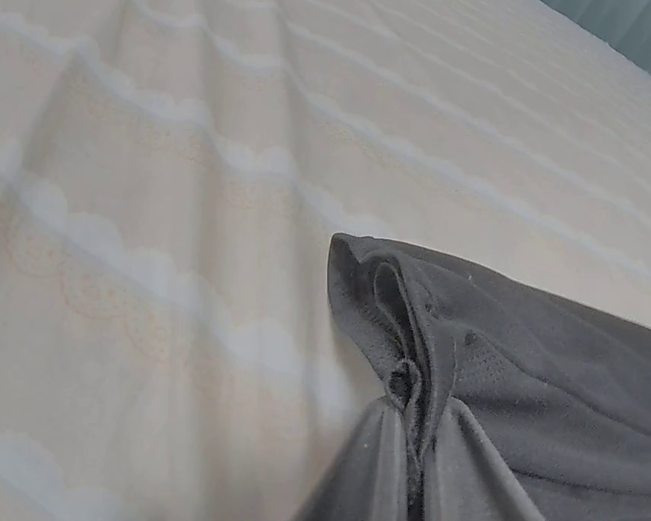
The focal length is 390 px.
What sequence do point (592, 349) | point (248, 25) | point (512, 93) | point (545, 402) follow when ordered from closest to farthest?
point (545, 402) < point (592, 349) < point (248, 25) < point (512, 93)

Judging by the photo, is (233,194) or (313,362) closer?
(313,362)

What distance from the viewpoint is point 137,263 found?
143 millimetres

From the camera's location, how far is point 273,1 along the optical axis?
286 millimetres

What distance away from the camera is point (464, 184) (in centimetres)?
22.6

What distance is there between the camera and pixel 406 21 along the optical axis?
0.361m

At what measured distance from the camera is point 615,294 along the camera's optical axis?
20.6 cm

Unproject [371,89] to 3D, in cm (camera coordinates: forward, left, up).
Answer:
(25.6, -2.9, 11.8)

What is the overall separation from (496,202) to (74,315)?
220 mm

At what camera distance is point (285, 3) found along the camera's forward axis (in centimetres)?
29.9

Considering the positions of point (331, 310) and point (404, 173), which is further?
point (404, 173)

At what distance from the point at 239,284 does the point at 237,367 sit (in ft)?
0.103

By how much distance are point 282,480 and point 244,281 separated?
0.070 meters

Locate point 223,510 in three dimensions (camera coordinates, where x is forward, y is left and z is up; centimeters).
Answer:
(10.7, 3.1, -7.2)

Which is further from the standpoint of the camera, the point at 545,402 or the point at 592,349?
the point at 592,349

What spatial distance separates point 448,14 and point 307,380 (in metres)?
0.490

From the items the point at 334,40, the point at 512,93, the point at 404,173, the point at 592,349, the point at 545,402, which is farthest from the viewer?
the point at 512,93

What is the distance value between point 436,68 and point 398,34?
0.191 ft

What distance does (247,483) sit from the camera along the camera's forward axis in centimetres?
11.3

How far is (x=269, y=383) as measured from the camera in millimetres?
132

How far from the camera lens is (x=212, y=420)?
121 mm

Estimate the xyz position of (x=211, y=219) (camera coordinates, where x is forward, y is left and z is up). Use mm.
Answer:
(160, 46, 16)

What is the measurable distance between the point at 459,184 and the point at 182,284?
0.162 metres
